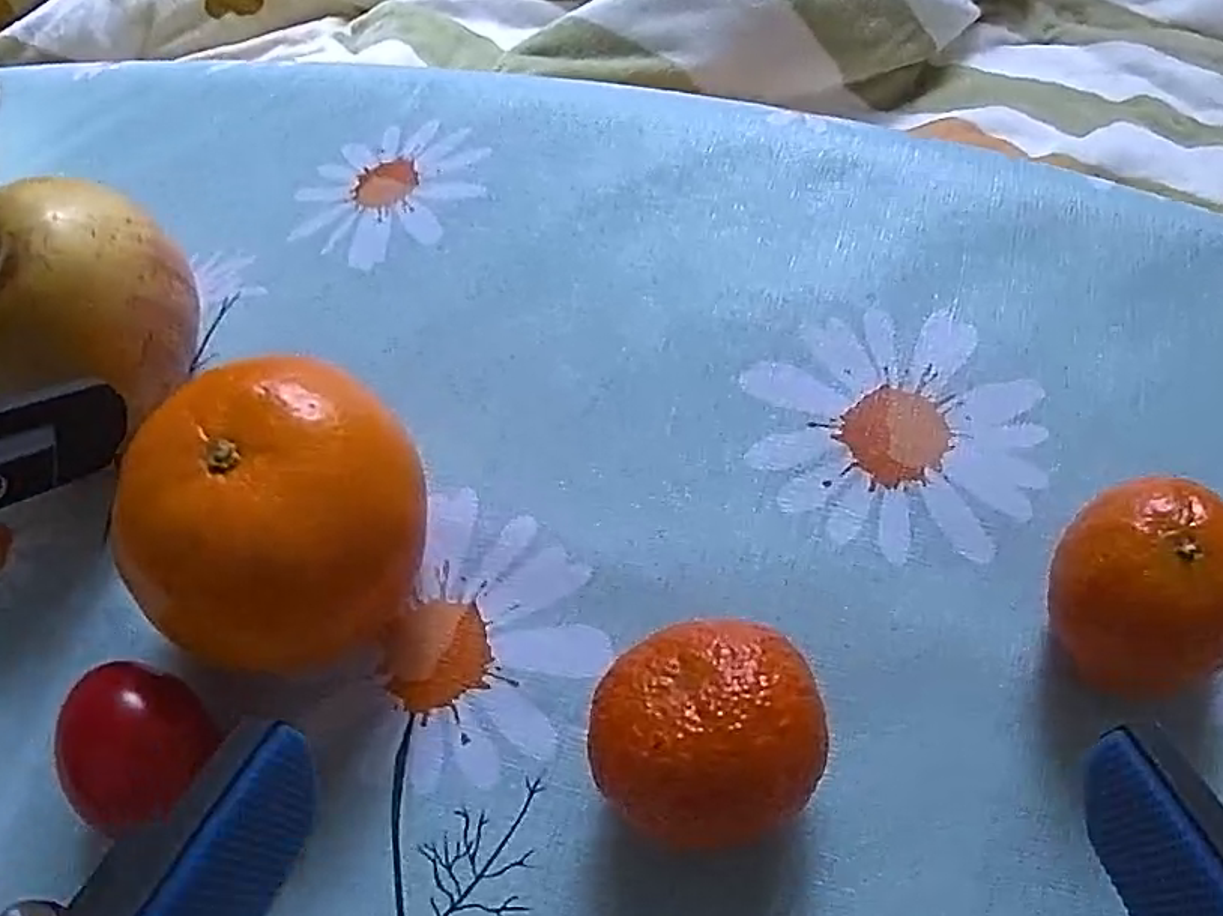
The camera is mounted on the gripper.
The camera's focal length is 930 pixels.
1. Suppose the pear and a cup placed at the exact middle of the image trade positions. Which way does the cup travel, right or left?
left
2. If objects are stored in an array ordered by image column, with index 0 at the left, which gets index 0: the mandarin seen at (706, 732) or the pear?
the pear
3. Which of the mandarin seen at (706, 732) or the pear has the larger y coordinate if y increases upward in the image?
the pear
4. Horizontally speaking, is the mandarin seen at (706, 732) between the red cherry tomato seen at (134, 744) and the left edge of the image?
no
